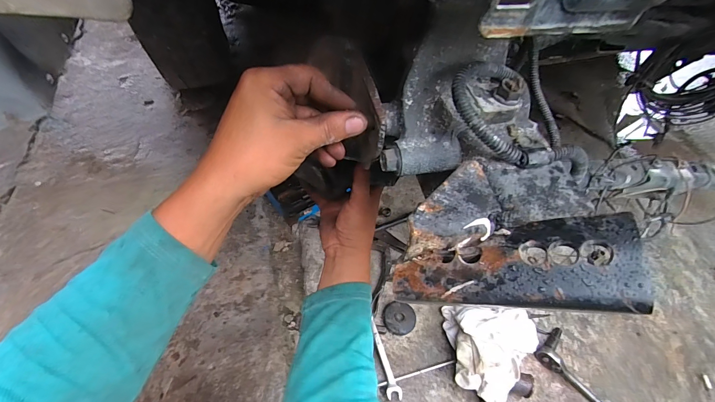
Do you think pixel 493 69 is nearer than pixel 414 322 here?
Yes

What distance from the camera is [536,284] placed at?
18.4cm

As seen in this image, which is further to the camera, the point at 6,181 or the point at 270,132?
the point at 6,181

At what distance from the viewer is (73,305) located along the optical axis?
0.221 metres

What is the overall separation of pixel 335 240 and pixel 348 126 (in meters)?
0.192

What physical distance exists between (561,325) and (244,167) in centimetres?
72.9

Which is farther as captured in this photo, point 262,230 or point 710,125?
point 710,125

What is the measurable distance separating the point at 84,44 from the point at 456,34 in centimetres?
138.9

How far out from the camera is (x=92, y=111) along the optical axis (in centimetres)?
94.9

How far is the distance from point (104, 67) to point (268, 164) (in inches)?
45.90

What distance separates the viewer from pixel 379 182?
0.412 meters

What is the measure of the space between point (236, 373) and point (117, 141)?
71.0 cm

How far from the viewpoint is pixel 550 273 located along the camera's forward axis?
0.598 feet

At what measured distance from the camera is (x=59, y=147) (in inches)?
34.04

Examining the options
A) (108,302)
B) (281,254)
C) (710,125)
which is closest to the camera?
(108,302)

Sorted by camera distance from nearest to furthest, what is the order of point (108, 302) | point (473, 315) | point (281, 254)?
1. point (108, 302)
2. point (473, 315)
3. point (281, 254)

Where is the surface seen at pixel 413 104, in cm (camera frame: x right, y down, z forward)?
(4.5, -7.7, 26.3)

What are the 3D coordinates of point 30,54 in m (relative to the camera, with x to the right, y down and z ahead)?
(-0.373, -0.168, 0.374)

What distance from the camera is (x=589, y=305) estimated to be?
17.2 centimetres

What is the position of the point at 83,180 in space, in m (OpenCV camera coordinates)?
(-0.687, -0.051, 0.821)

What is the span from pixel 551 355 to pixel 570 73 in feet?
3.464

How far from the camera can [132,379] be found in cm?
24.3

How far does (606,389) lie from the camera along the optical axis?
623 mm
